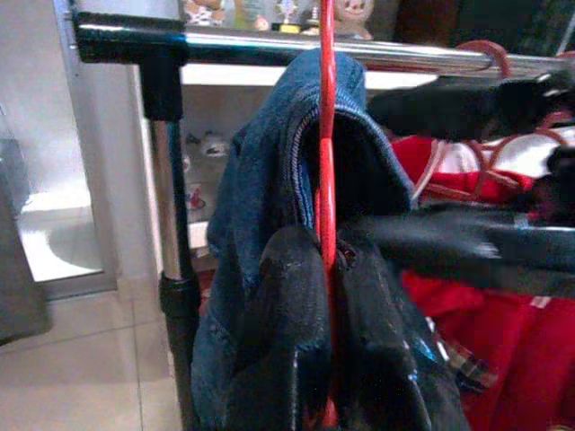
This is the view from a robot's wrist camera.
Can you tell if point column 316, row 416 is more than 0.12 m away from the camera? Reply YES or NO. NO
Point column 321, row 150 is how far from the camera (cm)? 8.8 cm
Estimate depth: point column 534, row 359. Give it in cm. 41.8 cm
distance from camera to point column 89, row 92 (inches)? 37.8 in
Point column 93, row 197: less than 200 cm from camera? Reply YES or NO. YES
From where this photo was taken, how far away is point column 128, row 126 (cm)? 100.7 cm
